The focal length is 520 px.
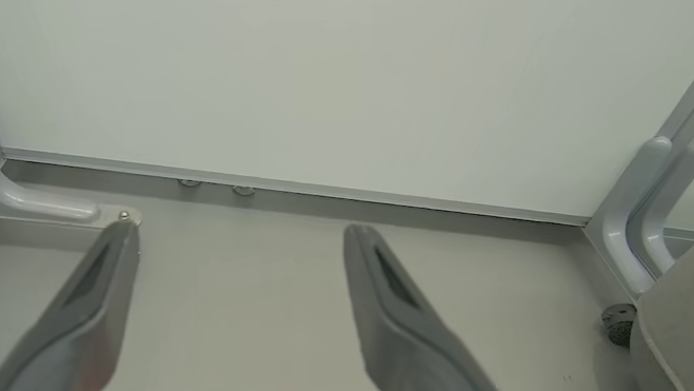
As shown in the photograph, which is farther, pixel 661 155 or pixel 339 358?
pixel 661 155

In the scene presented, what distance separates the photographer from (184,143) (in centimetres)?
71.7

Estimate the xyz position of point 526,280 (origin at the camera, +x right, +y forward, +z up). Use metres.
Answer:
(0.275, 0.883, -0.134)

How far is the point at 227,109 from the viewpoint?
0.694m

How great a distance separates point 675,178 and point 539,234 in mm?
209

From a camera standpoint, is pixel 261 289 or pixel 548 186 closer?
pixel 261 289

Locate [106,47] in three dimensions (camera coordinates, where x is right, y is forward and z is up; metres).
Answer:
(-0.299, 0.611, 0.190)

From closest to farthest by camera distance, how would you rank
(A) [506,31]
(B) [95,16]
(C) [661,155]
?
(B) [95,16] → (A) [506,31] → (C) [661,155]

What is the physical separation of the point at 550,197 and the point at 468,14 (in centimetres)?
34.8

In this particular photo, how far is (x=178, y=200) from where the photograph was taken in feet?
2.664

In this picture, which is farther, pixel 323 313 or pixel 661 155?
pixel 661 155

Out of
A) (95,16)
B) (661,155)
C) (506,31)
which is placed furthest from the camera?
(661,155)

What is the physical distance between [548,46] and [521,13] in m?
0.063

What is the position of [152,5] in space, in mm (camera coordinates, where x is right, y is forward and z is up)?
(-230, 591, 231)

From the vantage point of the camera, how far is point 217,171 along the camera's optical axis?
2.485 feet

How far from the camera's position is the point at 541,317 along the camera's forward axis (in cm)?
82.7

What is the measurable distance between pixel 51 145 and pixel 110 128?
0.099 meters

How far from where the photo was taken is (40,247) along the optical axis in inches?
25.99

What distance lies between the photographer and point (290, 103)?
70.6 centimetres

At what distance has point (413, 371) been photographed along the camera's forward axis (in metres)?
0.081

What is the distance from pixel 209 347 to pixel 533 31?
56.1cm

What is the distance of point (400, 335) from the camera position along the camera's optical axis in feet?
0.277

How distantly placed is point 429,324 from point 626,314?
83.7cm
